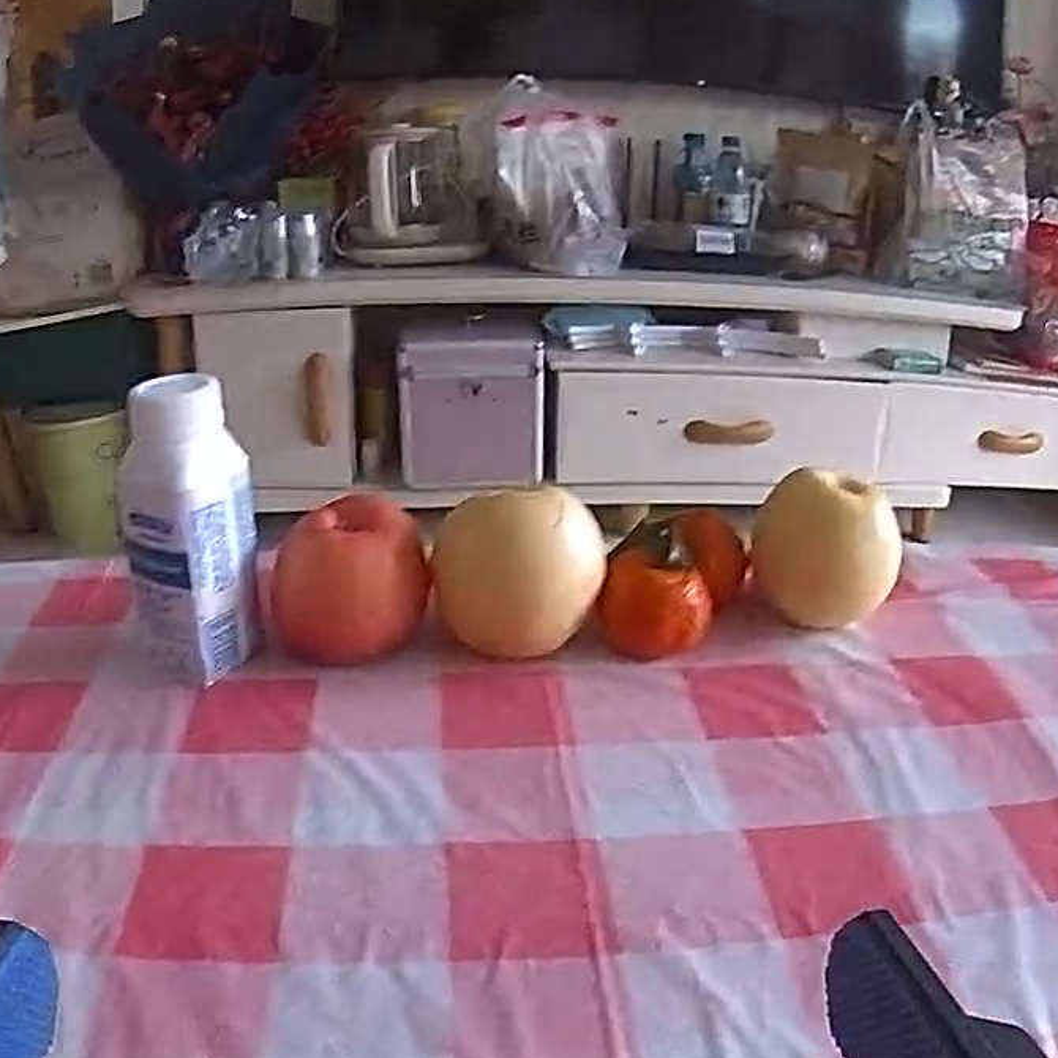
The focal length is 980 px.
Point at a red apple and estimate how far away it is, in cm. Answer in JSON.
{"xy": [352, 581], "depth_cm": 42.1}
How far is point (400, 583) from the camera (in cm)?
42.9
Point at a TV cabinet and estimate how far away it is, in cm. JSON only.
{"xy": [602, 405], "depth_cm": 142.7}
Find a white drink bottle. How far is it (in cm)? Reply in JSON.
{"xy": [191, 531], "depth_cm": 39.6}
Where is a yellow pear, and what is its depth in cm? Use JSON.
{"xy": [518, 574], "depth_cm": 41.7}
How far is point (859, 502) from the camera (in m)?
0.44
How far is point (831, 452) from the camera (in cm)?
146.7
